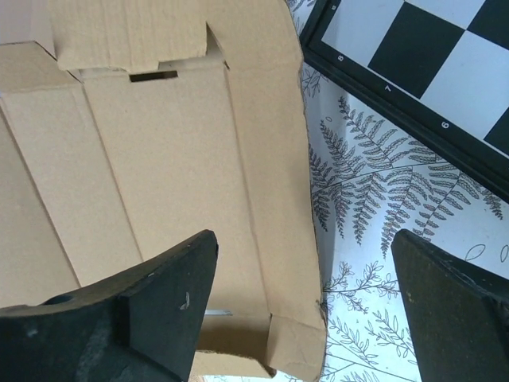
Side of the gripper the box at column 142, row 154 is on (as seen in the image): left
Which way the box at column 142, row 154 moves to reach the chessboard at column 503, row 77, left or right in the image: right.
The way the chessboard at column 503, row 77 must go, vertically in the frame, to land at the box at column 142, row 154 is down.
